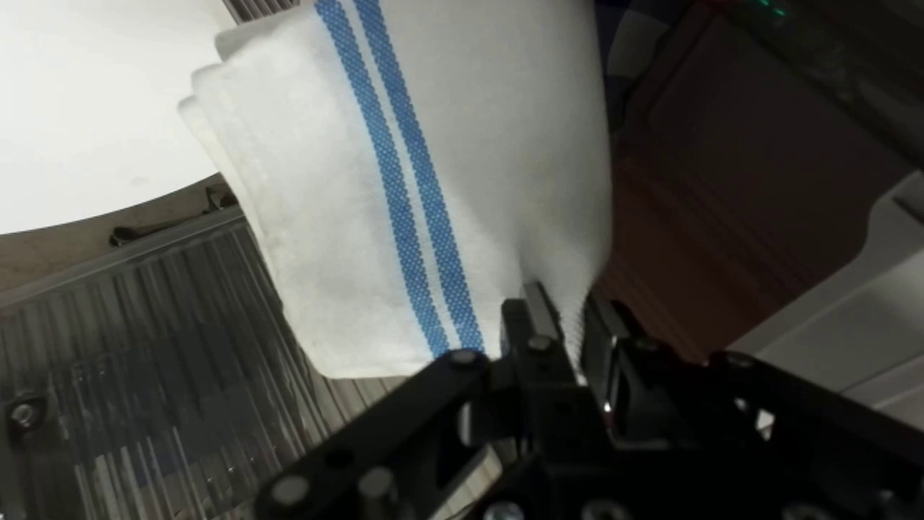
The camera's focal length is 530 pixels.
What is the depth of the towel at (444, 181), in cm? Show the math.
True size ≈ 13.4 cm
Edges: (237, 195), (609, 171)
Size in the image = √((609 − 237)² + (195 − 171)²) = 373 px
Depth = focal length × true size / size in the image = 530 × 13.4 / 373 = 19.0 cm
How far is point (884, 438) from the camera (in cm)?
9.9
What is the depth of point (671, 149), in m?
0.450
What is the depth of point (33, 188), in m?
0.570
